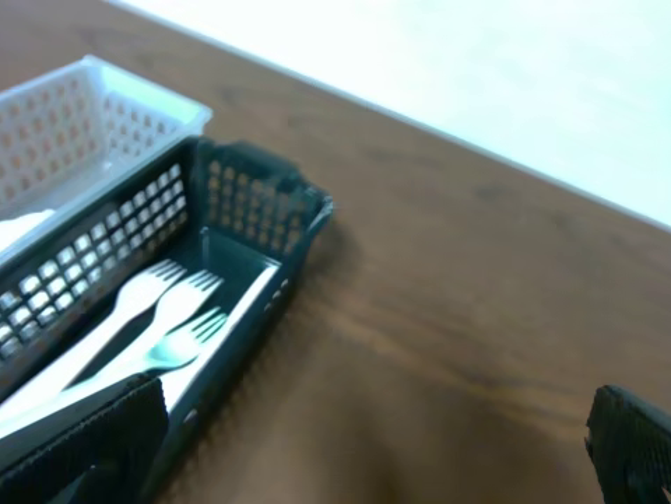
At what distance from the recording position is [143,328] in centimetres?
32.5

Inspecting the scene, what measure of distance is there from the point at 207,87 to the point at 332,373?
392mm

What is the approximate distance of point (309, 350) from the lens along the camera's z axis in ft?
1.126

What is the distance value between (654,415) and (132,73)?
60.2 cm

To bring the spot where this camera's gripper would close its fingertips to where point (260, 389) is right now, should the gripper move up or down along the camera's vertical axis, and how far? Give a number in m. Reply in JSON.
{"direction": "down", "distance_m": 0.060}

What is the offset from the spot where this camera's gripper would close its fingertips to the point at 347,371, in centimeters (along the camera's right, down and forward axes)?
(0.2, 5.4, 24.2)

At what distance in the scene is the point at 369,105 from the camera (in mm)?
595

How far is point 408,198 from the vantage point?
1.586 ft

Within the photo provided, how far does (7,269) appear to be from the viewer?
247mm

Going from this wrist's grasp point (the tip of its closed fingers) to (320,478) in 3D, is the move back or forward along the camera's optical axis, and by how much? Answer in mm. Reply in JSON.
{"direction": "forward", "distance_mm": 190}

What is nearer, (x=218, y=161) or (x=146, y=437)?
(x=146, y=437)

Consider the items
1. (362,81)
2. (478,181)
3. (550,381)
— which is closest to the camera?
(550,381)

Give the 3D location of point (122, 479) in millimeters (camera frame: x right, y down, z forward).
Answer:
(-39, 42, 86)

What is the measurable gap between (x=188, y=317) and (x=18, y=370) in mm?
99

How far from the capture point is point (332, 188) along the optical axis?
1.547 feet

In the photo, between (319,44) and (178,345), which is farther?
(319,44)

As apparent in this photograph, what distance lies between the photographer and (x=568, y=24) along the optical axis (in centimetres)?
43.5

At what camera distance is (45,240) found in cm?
26.1

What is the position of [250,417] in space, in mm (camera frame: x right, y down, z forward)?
(-55, 109, 303)

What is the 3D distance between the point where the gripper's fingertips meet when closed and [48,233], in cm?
23.7

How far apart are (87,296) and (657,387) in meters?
0.457

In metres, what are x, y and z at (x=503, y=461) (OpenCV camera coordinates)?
(0.119, 0.147, 0.309)

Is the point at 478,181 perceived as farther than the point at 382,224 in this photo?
Yes

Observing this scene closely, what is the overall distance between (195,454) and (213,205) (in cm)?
18.7

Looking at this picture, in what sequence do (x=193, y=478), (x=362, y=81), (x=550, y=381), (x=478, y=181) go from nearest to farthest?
(x=193, y=478)
(x=550, y=381)
(x=478, y=181)
(x=362, y=81)

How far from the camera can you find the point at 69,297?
0.296 metres

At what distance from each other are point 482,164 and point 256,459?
429mm
